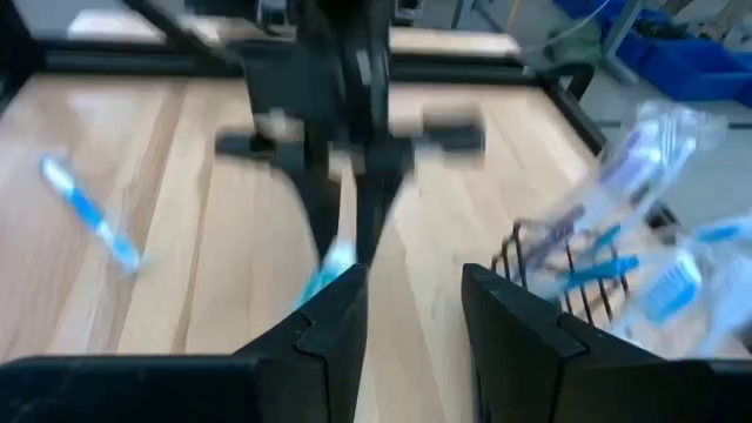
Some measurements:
how much further does the gripper need to advance to be level with the toothbrush near x=55, y=174
about 26.2 cm
Lateral offset, tool tip to the toothbrush near x=55, y=174?
32.8 cm to the left
